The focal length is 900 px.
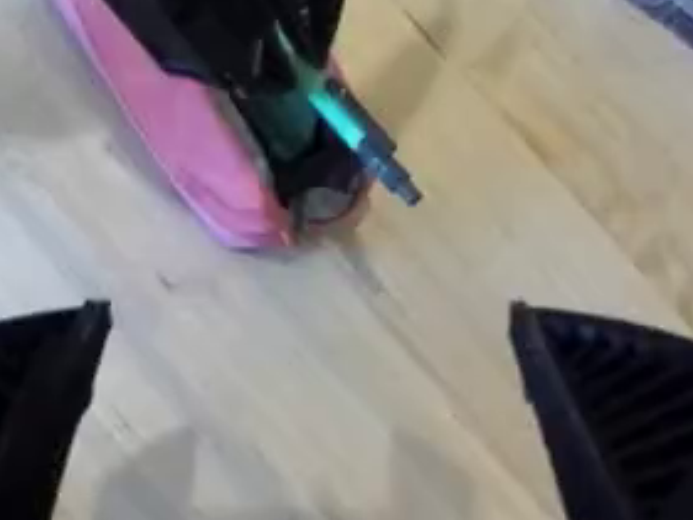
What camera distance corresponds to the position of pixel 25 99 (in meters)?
0.486

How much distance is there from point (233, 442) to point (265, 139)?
160 millimetres

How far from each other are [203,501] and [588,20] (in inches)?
14.21

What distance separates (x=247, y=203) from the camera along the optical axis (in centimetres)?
43.9

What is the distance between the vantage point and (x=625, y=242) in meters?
0.533

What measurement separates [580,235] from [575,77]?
0.097 m

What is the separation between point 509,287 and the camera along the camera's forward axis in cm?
51.5

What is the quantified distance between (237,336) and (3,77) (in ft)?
0.631

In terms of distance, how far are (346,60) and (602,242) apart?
0.182m

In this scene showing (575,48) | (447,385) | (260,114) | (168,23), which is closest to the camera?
(168,23)

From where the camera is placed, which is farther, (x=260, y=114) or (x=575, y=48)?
(x=575, y=48)

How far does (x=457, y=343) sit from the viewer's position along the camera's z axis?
0.504m

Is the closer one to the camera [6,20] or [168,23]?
[168,23]

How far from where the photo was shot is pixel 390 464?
1.592ft

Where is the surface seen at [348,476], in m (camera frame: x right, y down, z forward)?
(0.001, 0.115, 0.480)

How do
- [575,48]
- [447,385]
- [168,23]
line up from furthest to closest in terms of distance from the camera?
[575,48], [447,385], [168,23]

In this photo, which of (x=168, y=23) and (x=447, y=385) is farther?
(x=447, y=385)

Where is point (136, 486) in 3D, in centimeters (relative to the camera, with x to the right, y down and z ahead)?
(-10.8, 11.6, 46.0)

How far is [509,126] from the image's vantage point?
533mm

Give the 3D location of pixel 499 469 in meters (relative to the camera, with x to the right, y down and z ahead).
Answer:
(0.082, 0.113, 0.495)

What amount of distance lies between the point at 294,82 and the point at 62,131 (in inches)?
7.18

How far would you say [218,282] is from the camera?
48.6cm

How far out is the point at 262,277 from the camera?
19.34 inches
